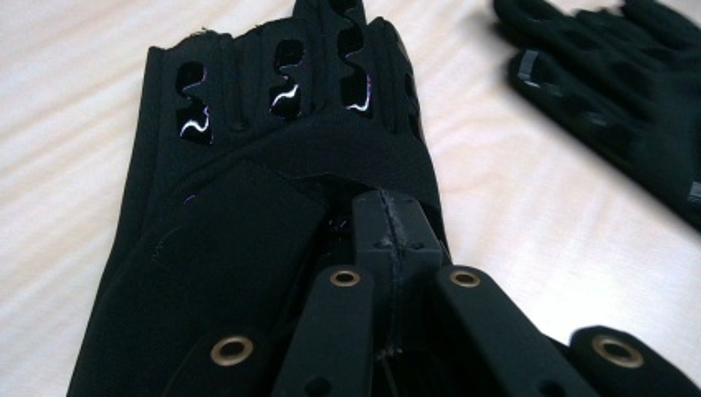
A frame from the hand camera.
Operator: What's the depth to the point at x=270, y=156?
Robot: 10.5 centimetres
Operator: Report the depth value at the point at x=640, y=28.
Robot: 16.7 centimetres
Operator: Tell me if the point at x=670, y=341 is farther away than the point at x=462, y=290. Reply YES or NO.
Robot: YES
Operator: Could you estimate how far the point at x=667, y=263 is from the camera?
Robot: 12.1 centimetres
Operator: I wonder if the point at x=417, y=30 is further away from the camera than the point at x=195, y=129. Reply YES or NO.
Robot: YES
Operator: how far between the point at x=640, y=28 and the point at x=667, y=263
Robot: 11.5 centimetres
